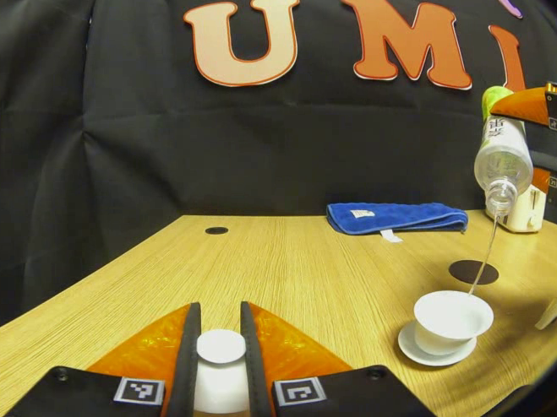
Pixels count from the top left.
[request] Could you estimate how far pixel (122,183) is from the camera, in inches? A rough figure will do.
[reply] 27in
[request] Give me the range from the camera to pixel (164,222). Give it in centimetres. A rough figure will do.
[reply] 76cm
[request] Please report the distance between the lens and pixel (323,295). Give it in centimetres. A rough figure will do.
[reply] 37cm
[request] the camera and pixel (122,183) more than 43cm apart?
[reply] yep
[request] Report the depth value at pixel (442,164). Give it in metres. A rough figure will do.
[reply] 0.66m
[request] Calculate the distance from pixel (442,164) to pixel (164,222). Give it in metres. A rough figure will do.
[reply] 0.84m
